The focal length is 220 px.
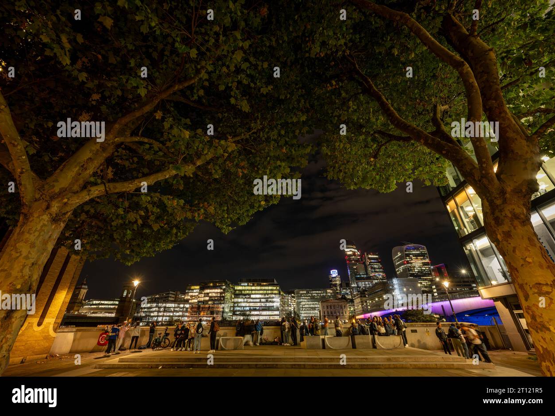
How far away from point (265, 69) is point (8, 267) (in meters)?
9.22

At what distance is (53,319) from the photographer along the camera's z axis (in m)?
14.0

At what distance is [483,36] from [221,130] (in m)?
10.3

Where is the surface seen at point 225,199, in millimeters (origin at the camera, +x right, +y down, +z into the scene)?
(-2663, -437, 11282)

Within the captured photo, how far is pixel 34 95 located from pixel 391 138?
12.0 metres

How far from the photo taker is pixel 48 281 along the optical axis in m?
14.0

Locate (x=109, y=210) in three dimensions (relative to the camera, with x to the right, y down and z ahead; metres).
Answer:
(-6.54, 0.10, 8.66)

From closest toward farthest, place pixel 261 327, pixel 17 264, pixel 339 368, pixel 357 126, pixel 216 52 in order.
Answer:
pixel 17 264
pixel 216 52
pixel 339 368
pixel 357 126
pixel 261 327

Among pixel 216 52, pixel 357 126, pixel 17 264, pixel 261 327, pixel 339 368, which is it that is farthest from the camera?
pixel 261 327

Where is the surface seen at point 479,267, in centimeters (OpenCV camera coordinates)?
(1868, 552, 2071)

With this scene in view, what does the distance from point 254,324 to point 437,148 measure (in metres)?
16.3

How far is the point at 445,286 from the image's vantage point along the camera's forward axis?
2208cm

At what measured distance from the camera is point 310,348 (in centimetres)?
1300

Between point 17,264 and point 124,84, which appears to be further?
point 124,84

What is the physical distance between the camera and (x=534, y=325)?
375cm

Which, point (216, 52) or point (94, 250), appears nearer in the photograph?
point (216, 52)

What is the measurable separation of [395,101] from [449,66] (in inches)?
79.2

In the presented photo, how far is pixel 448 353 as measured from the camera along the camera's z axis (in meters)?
11.8

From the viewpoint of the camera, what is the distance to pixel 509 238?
13.5 ft

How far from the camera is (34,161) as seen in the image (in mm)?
8468

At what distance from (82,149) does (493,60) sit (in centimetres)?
1087

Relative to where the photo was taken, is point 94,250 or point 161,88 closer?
point 161,88

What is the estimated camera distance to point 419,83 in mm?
9408
